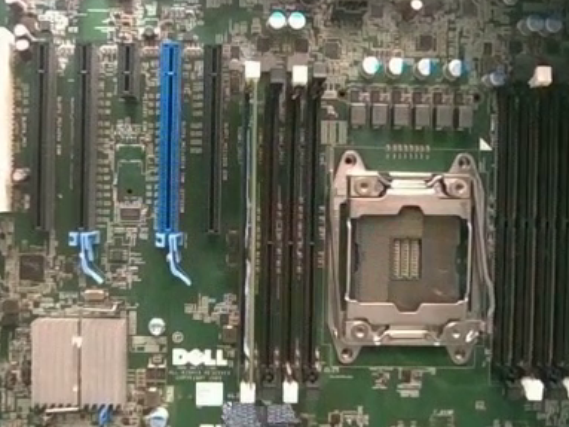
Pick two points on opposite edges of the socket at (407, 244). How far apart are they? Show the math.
True size ≈ 8.5 cm
Edge pixels: (407, 173), (407, 345)
Size in the image = 345 - 173 = 172 px
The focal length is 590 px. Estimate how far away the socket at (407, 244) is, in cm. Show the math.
Distance from the camera = focal length · true size / size in the image = 590 · 8.5 / 172 = 29.2 cm
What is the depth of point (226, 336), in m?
0.290
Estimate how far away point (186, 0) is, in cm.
28.9
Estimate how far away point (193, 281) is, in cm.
29.0
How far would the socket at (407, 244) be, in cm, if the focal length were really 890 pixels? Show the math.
Distance from the camera = focal length · true size / size in the image = 890 · 8.5 / 172 = 44.0 cm
